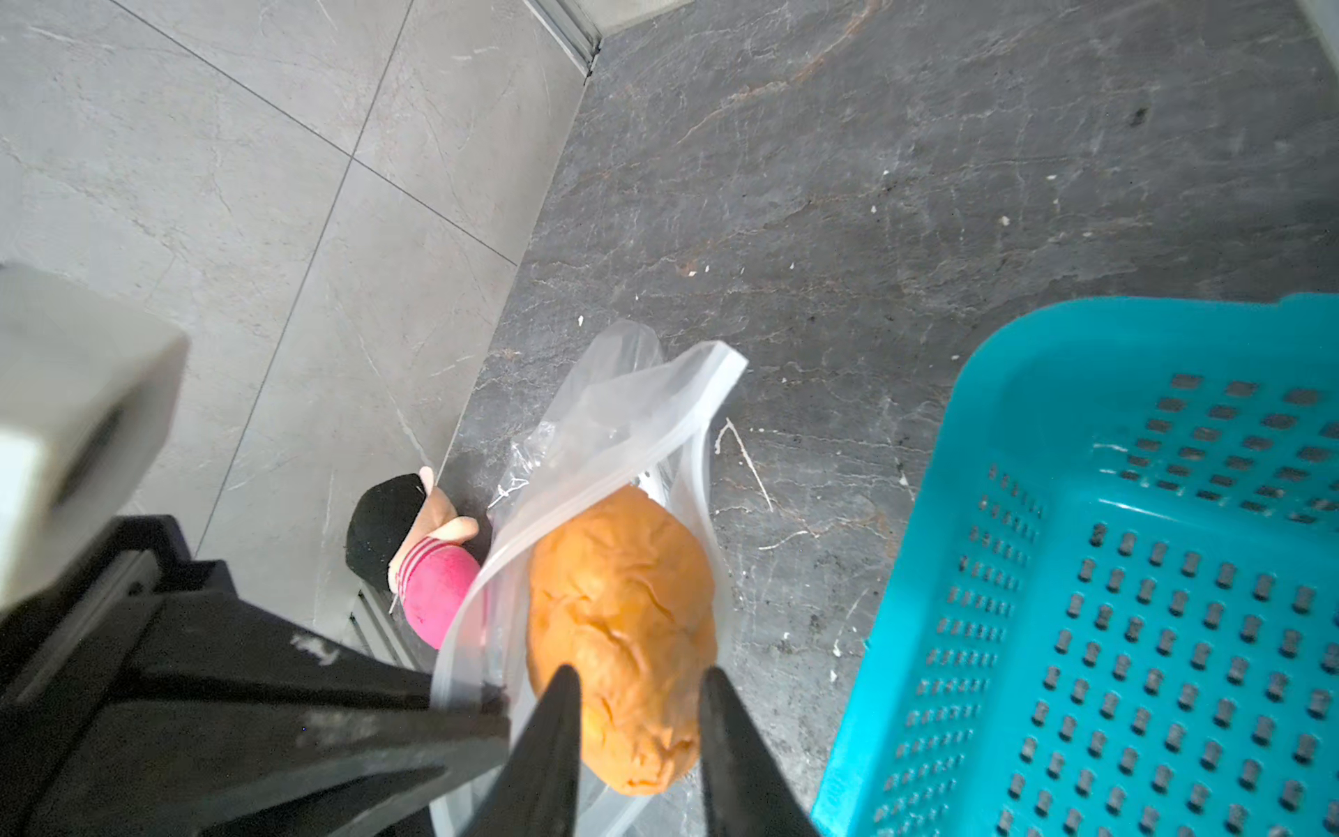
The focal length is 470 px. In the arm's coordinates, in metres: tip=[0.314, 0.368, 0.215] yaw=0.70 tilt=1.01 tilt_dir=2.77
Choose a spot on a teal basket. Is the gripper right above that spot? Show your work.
Teal basket: at (1099, 681)
Spot straight below the gripper: (691, 679)
Error right in the picture ≈ 0.081 m
Error up in the picture ≈ -0.009 m
Picture right, in the arm's axes = (cos(yaw), sin(yaw)) = (cos(0.70), sin(0.70)) = (0.765, 0.644)
Picture up, in the arm's axes = (-sin(yaw), cos(yaw)) = (-0.644, 0.765)
Move = error right × picture right + error up × picture up = 0.081 × (0.765, 0.644) + (-0.009) × (-0.644, 0.765) = (0.068, 0.045) m
Goal = tip + move = (0.314, 0.368) + (0.068, 0.045) = (0.382, 0.413) m
Length of the move = √(0.068² + 0.045²) = 0.082 m
Lined up (within 0.02 m)? 0.082 ≥ 0.02, so no
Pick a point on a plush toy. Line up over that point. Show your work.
Plush toy: at (406, 527)
Spot straight below the gripper: (691, 679)
Error right in the picture ≈ -0.393 m
Error up in the picture ≈ 0.086 m
Picture right, in the arm's axes = (cos(yaw), sin(yaw)) = (cos(0.70), sin(0.70)) = (0.765, 0.644)
Picture up, in the arm's axes = (-sin(yaw), cos(yaw)) = (-0.644, 0.765)
Move = error right × picture right + error up × picture up = -0.393 × (0.765, 0.644) + 0.086 × (-0.644, 0.765) = (-0.356, -0.187) m
Goal = tip + move = (0.314, 0.368) + (-0.356, -0.187) = (-0.042, 0.181) m
Length of the move = √((-0.356)² + (-0.187)²) = 0.402 m
Already lined up (within 0.02 m)? 0.402 ≥ 0.02, so no
